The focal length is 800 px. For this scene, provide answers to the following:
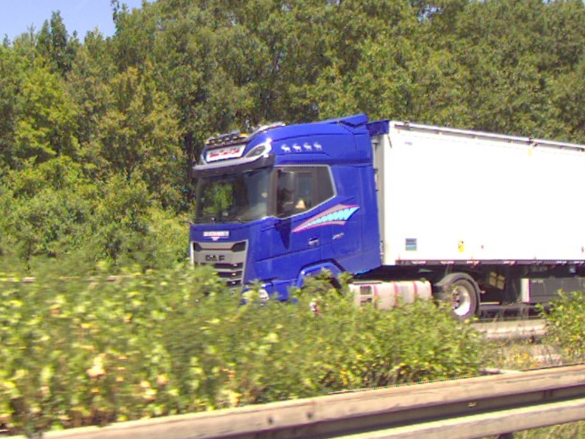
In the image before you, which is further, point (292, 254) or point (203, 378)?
point (292, 254)

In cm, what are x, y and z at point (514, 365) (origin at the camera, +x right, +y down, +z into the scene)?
(116, 76, 462)

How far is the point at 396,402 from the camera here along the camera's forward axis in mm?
3971

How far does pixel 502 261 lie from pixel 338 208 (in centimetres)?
793

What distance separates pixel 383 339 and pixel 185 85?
154ft

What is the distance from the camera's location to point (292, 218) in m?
15.7

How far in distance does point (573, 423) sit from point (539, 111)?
173 ft

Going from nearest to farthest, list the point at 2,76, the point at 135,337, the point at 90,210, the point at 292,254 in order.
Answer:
the point at 135,337 → the point at 292,254 → the point at 90,210 → the point at 2,76

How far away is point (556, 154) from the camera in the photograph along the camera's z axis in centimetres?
2035

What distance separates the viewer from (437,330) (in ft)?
16.6

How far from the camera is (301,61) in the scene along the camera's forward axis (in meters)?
57.3

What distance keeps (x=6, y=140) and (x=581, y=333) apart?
38144 mm

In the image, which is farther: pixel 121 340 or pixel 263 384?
pixel 263 384

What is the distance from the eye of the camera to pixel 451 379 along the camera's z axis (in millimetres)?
4132

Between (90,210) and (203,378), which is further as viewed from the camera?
(90,210)

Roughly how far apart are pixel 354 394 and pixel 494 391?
3.79 feet

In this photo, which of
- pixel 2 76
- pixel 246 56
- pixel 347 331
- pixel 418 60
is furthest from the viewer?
pixel 246 56

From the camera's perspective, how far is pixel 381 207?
16.4 metres

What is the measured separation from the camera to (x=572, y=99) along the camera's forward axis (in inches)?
2391

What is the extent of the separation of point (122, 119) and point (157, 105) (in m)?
2.44

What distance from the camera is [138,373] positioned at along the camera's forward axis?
3020 millimetres

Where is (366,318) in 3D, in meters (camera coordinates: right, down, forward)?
(0.43, 0.59, 5.12)

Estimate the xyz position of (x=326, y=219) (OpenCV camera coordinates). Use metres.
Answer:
(0.58, 0.00, 15.45)
